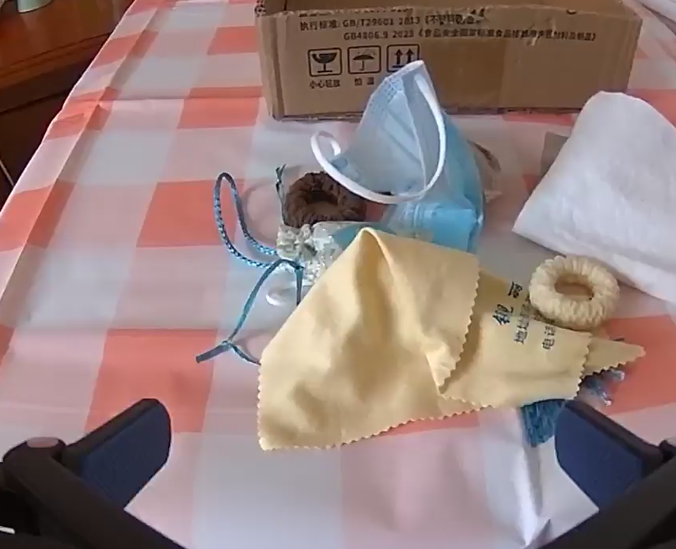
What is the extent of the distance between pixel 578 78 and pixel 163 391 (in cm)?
32.3

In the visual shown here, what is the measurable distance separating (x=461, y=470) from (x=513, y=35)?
265mm

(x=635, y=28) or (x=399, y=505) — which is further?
(x=635, y=28)

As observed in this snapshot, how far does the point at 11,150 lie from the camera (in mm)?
676

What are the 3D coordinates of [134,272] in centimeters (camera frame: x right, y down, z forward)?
(-10.6, -0.1, 29.6)

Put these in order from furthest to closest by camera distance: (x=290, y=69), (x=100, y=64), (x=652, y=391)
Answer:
(x=100, y=64)
(x=290, y=69)
(x=652, y=391)

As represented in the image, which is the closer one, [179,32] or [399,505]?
[399,505]

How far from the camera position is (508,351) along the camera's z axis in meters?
0.241

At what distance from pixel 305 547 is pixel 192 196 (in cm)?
21.3

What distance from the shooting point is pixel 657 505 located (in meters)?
0.068

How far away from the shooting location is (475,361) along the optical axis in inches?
9.55

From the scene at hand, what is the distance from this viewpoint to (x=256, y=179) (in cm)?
34.5

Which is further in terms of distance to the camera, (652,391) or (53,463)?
(652,391)

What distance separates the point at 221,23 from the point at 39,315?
0.342m

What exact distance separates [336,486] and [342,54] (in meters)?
0.252

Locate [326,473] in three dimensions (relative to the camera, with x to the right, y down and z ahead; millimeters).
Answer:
(-5, 76, 217)

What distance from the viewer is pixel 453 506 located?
0.671 ft

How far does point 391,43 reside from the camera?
34.1cm

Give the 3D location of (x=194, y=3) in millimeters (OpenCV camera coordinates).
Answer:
(-148, -274, 541)

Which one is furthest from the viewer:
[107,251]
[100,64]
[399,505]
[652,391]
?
[100,64]

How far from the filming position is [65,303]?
282 mm

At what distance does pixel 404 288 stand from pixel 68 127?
293mm

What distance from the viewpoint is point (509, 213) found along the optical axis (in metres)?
0.316
